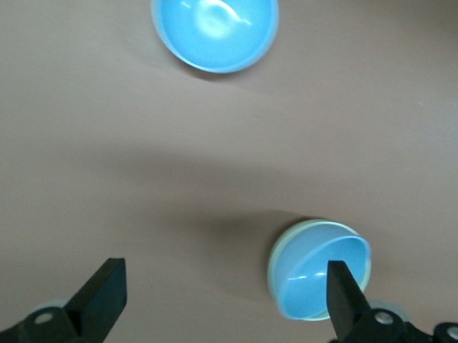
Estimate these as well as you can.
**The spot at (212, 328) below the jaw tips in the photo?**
Yes.

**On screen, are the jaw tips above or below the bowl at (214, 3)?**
Below.

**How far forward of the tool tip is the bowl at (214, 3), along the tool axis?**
0.270 m.

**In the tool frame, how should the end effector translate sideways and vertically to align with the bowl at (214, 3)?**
0.033 m to the left, then 0.206 m up.

